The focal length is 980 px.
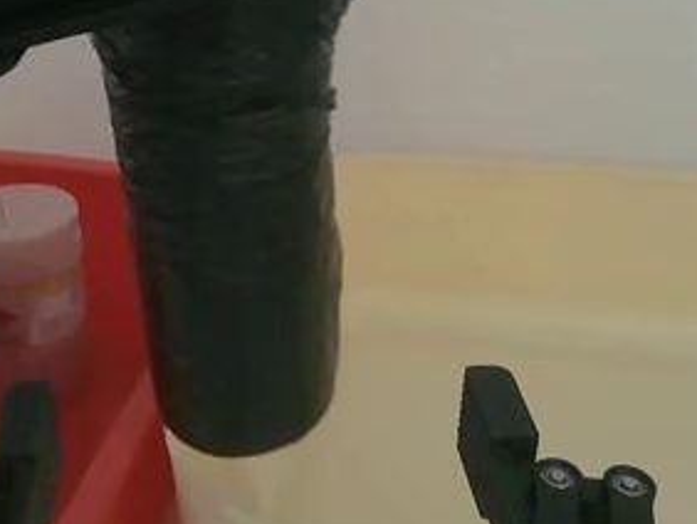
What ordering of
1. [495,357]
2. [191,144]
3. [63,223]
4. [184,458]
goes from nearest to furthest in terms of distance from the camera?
[191,144]
[184,458]
[63,223]
[495,357]

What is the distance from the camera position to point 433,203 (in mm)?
466

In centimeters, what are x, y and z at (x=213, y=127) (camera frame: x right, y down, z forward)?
(-2.4, -2.4, 17.4)

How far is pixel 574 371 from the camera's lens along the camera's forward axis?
1.476ft

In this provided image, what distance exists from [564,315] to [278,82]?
33.3 centimetres

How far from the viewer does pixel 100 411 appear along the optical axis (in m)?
0.399

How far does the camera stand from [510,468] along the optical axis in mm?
158

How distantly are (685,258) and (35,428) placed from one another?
37.3cm

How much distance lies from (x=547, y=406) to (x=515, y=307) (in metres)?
0.067

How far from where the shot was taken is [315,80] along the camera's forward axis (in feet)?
0.587

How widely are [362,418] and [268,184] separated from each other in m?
0.243

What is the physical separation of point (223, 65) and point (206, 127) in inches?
0.51

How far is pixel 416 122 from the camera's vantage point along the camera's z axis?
1.640 feet

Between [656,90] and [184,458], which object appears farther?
[656,90]

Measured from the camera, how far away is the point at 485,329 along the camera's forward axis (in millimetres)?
474

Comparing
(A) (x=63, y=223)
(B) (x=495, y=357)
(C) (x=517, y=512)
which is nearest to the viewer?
(C) (x=517, y=512)

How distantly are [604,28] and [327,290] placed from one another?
311 mm

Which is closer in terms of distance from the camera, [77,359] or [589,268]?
[77,359]

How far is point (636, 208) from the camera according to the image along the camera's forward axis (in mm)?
460

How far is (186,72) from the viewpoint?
16.7 cm

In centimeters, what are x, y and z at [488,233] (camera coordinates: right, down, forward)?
(6.4, -1.4, 47.0)

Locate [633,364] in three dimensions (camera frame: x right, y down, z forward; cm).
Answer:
(12.5, 4.5, 45.8)

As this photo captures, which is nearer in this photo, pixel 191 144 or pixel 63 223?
pixel 191 144
